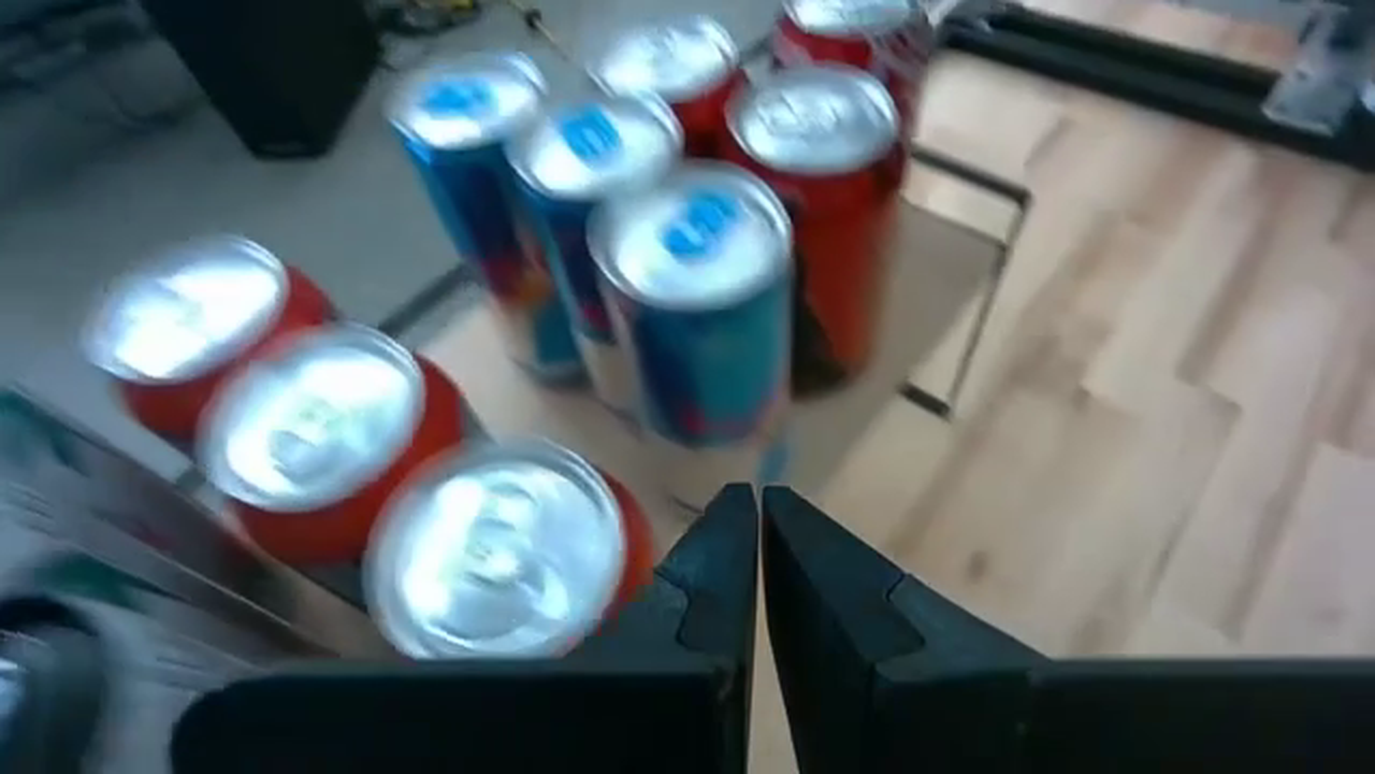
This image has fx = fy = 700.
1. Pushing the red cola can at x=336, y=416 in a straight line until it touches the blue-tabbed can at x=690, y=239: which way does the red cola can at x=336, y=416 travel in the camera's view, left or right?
right
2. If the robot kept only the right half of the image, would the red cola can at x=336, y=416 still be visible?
no
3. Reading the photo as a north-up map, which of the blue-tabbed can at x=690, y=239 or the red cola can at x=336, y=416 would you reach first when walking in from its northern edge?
the blue-tabbed can
